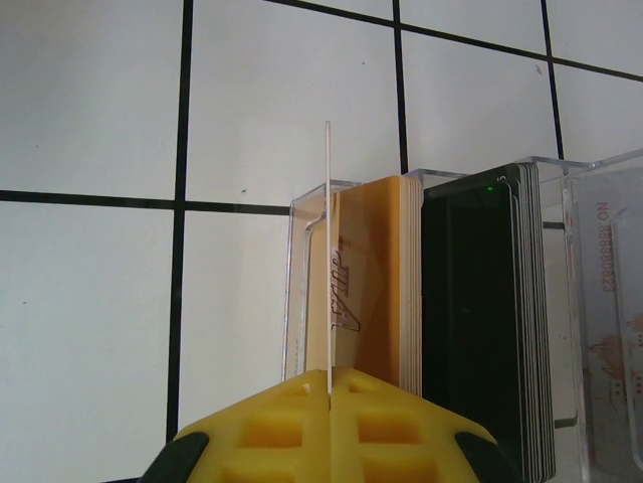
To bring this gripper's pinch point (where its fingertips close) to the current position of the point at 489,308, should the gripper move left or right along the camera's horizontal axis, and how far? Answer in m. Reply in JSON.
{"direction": "right", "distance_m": 0.043}

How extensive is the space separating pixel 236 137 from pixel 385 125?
0.071 metres

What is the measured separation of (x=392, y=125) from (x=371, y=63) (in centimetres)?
3.2

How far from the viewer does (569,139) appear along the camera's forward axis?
0.737 ft

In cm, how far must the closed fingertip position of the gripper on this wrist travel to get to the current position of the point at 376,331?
3.1

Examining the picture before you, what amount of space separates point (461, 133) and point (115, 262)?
0.170 metres

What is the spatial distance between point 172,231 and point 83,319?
0.141 feet

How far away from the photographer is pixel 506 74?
21.7 centimetres

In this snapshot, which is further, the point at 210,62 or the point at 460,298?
the point at 210,62

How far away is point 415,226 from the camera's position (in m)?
0.120

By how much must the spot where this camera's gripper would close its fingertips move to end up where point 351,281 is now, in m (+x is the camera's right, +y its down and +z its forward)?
(0.008, -0.023, 0.036)

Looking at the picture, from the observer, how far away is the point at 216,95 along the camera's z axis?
16.5cm

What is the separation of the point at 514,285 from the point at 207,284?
0.107 meters

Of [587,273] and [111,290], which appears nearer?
[587,273]

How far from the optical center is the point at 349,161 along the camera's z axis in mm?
180

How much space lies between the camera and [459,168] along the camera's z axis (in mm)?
198

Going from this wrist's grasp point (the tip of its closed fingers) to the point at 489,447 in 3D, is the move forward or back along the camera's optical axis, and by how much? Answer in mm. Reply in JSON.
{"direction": "back", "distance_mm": 35}

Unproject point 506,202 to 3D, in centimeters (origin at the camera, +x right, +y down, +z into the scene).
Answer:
(5.1, -1.2, 10.8)

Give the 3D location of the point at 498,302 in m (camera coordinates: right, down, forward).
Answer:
(0.047, 0.015, 0.105)

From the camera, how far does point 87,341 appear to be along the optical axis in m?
0.138

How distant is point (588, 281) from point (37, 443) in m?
0.180

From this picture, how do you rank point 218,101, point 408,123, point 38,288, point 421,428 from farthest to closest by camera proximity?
point 408,123
point 218,101
point 38,288
point 421,428

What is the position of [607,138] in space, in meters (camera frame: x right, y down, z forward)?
(0.171, -0.064, 0.235)

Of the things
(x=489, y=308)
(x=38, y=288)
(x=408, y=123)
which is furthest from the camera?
(x=408, y=123)

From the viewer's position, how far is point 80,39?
152 mm

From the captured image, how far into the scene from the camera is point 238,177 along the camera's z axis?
0.163 m

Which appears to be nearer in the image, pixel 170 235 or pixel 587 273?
pixel 587 273
